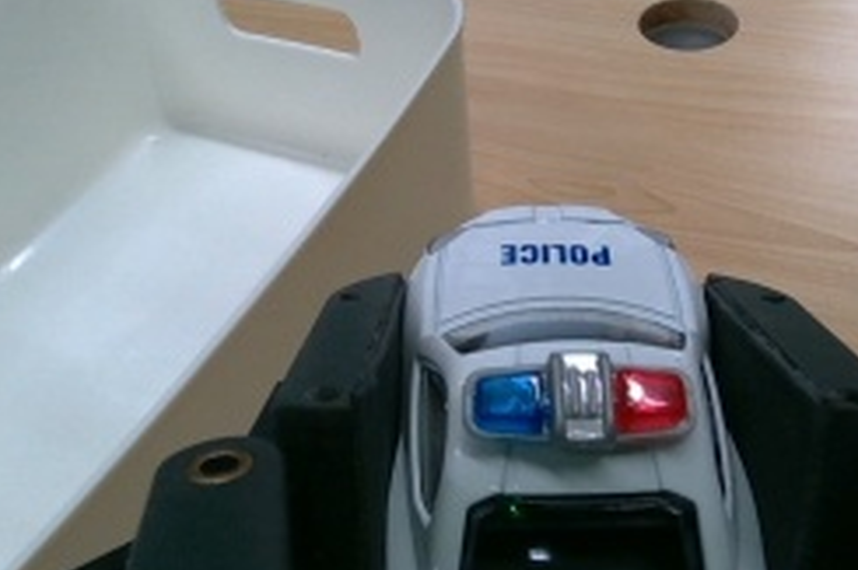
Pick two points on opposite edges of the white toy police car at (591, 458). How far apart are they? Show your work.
Actual size ~ 3.7 cm
Edges: (397, 458), (737, 458)
Apparent size = 737 - 397 = 340 px
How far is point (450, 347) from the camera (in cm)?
8.6
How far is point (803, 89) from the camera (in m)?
0.34
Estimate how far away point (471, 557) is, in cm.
7.5
